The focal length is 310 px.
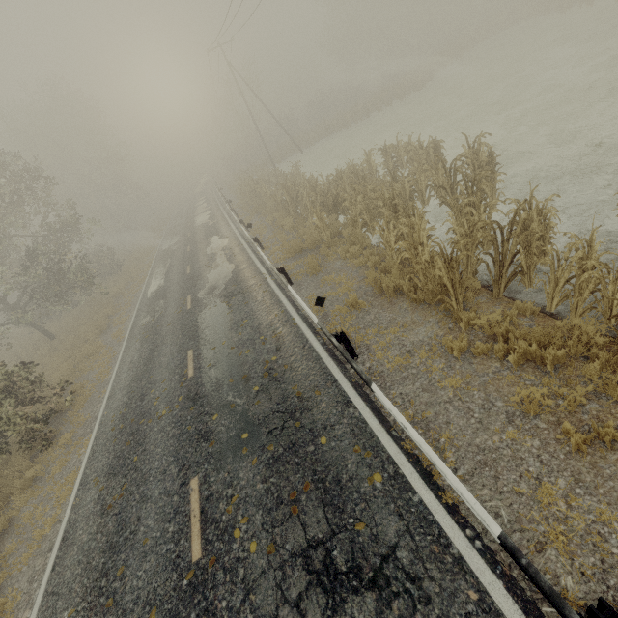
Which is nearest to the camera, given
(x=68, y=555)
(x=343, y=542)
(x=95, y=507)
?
(x=343, y=542)

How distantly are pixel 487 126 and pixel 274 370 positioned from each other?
56.6 feet

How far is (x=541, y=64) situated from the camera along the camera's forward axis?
1973 cm

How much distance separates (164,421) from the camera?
8.26 metres

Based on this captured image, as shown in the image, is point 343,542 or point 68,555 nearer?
point 343,542

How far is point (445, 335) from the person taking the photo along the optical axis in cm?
626

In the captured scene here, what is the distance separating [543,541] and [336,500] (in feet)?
8.55

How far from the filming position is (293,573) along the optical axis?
4.29 metres

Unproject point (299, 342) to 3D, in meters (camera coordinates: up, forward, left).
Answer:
(-0.90, 8.34, 0.25)

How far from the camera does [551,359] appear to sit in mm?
4926

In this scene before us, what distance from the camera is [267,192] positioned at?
70.0 feet

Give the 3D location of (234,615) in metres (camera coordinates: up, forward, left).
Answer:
(-4.18, 4.21, 1.02)

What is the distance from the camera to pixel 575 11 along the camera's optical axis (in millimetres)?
26781

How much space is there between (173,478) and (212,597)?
2.63 metres

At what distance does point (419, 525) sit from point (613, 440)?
2.75 m

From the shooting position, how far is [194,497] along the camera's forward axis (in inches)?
235

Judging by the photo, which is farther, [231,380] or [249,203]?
[249,203]

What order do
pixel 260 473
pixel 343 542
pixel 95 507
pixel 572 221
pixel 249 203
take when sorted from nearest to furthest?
pixel 343 542 < pixel 260 473 < pixel 95 507 < pixel 572 221 < pixel 249 203

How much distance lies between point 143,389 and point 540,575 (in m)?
10.5

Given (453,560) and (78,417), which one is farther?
(78,417)

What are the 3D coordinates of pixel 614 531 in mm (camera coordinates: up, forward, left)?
(-2437, 3383, -3346)
